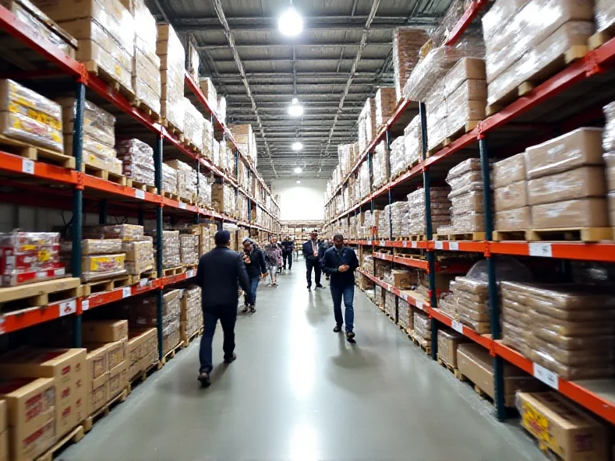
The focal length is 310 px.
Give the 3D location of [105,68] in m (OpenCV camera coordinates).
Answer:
(-2.02, -1.61, 3.12)

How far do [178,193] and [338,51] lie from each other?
7.54m

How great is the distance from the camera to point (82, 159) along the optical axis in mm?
2936

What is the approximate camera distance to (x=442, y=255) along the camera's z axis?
17.2 ft

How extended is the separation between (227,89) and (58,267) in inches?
429

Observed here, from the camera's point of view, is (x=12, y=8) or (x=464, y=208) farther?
(x=464, y=208)

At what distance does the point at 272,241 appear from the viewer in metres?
16.8

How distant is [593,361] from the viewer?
7.10 ft

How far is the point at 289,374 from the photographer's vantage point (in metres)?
4.00

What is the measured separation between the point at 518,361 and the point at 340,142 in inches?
699

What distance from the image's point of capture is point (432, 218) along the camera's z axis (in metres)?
4.67

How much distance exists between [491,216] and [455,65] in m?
1.80

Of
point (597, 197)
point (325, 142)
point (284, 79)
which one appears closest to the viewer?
point (597, 197)

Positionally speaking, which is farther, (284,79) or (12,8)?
(284,79)

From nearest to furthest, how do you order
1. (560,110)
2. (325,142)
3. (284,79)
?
1. (560,110)
2. (284,79)
3. (325,142)

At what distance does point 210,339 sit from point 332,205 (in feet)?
44.9

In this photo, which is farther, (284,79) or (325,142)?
(325,142)

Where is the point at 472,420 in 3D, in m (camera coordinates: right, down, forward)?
(1.53, 1.76, 2.89)

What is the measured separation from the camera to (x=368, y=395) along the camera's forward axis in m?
3.41

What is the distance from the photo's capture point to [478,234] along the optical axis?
3199mm

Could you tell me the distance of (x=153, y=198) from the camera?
13.8ft

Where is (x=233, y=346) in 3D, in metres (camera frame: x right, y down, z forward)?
(-1.05, 1.64, 4.43)

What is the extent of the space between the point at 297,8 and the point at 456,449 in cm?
898
